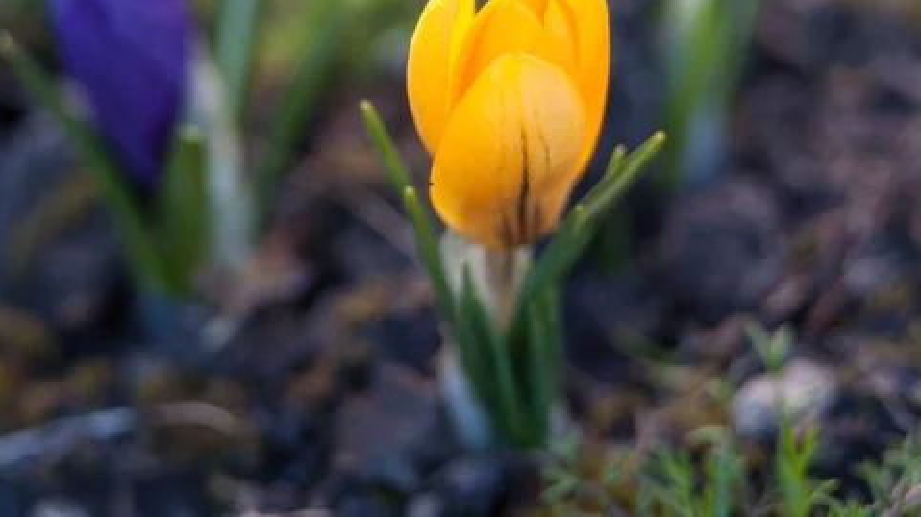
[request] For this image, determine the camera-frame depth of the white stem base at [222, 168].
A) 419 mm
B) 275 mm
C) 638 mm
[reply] B)
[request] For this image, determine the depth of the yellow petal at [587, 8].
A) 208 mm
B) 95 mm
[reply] A)
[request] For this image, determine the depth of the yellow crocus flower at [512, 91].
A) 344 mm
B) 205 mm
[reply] B)
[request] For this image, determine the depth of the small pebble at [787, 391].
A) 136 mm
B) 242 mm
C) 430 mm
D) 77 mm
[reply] B)
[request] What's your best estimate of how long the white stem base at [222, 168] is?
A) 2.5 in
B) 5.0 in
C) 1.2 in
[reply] C)
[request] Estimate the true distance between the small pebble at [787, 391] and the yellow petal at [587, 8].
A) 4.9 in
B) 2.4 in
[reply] B)
